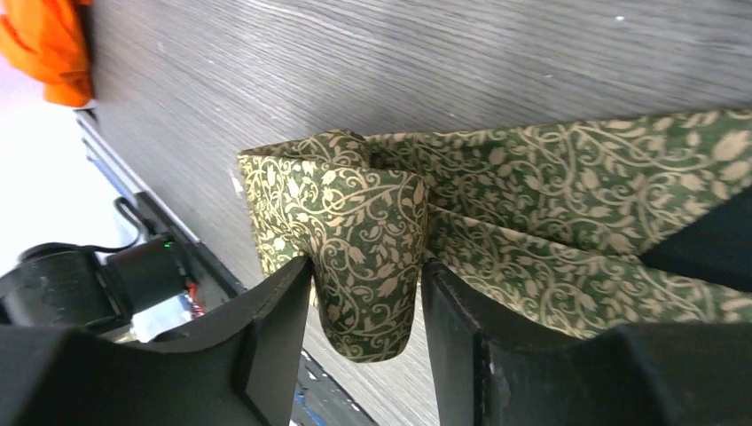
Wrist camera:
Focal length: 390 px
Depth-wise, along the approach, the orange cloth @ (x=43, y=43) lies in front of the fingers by 264 mm.
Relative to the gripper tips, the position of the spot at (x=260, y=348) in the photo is lower.
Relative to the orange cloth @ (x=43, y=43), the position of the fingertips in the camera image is lower.
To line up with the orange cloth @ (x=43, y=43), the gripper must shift left.
